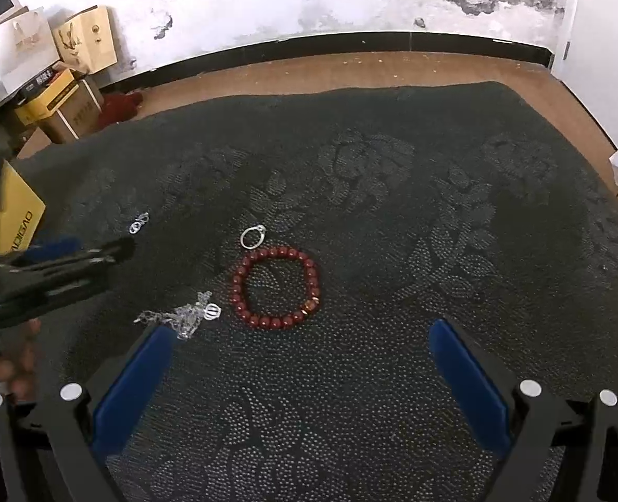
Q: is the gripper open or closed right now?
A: Open
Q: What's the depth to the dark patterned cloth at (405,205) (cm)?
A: 25.0 cm
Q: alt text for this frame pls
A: Jewelry laid out on a dark floral-patterned cloth, seen from a gripper camera.
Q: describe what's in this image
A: A gripper with blue-padded jaws is over a dark patterned cloth with a beaded bracelet, a ring and some silver-coloured jewelry on it, with boxes off to the upper left.
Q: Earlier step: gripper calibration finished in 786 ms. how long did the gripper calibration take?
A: 786 ms
